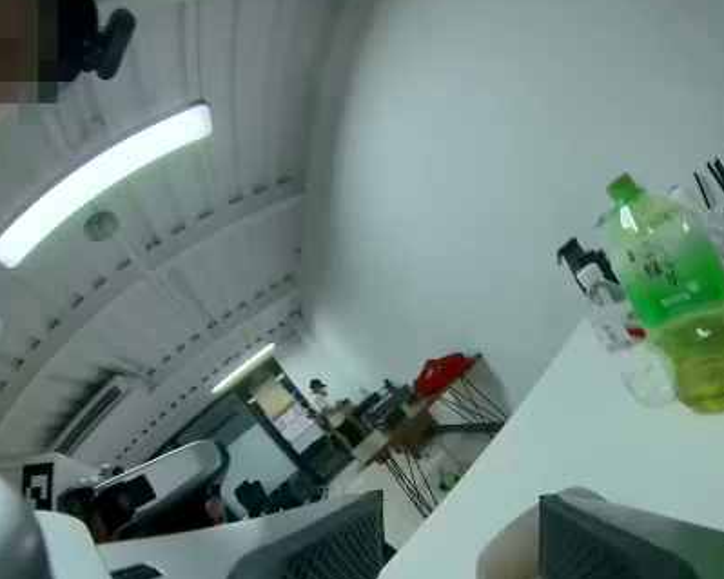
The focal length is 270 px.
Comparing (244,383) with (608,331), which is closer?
(608,331)

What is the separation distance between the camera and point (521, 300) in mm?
1192

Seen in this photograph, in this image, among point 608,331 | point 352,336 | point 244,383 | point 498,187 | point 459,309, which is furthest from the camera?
point 244,383

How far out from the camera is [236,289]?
11.538 feet

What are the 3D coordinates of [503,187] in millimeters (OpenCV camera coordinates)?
(554, -453, 1050)

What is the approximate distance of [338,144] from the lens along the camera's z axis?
1.919 m

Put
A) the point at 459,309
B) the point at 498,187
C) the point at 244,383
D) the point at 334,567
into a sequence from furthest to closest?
the point at 244,383 → the point at 459,309 → the point at 498,187 → the point at 334,567

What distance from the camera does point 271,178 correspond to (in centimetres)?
248.3

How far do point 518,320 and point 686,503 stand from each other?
4.196 feet

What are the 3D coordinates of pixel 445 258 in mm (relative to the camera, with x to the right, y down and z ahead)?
(461, -188, 1536)

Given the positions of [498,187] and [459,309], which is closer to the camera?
[498,187]

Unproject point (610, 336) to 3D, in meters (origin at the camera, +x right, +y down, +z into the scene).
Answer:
(0.318, 0.045, 0.257)

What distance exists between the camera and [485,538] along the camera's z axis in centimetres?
26.5

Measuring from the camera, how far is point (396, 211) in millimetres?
1720

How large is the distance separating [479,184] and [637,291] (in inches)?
42.64

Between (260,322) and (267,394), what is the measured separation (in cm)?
125.3

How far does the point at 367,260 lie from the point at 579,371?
76.13 inches

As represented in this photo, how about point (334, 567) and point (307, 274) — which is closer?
point (334, 567)

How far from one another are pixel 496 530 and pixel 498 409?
5.730 ft

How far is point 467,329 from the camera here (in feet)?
5.390

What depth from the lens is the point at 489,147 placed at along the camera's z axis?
1.030 m

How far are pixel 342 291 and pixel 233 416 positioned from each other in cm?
343.4

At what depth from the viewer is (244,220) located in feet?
8.002
